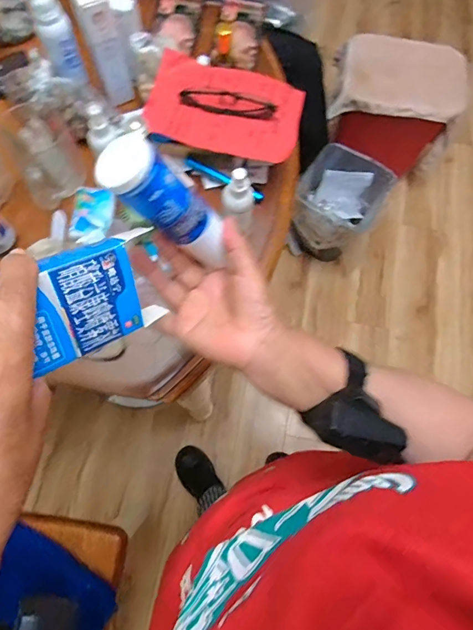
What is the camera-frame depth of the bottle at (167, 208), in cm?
31.4
